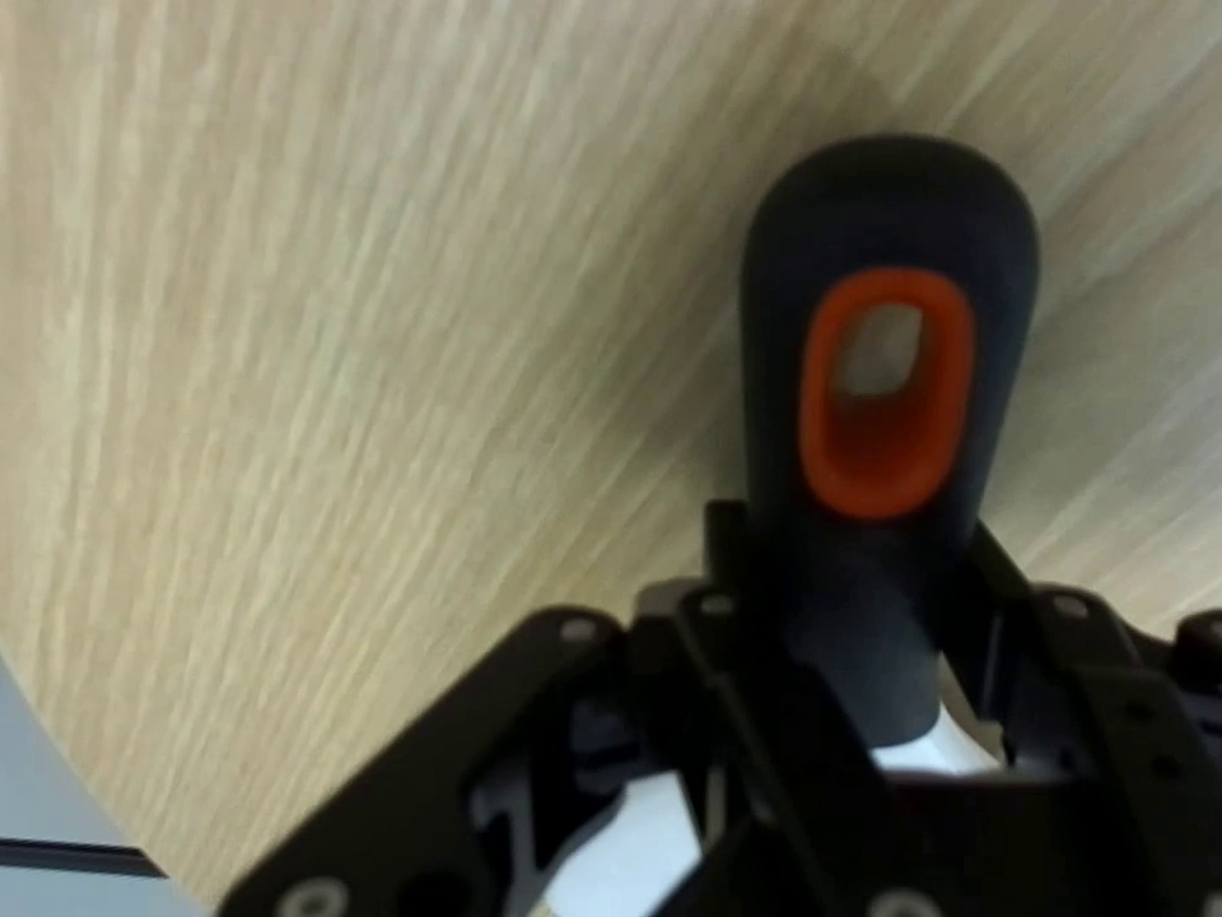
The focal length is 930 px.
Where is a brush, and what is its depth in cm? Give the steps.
Position in the image: (885, 464)
Edges: (743, 405), (991, 463)
Size in the image = √((991 - 743)² + (463 - 405)²) = 255 px
True size ≈ 3.6 cm
Depth = focal length × true size / size in the image = 930 × 3.6 / 255 = 13.1 cm
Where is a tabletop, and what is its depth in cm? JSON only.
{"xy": [264, 406], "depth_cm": 17.4}
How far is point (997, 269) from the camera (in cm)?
11.0
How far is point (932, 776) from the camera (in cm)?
9.7
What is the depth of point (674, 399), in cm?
16.3
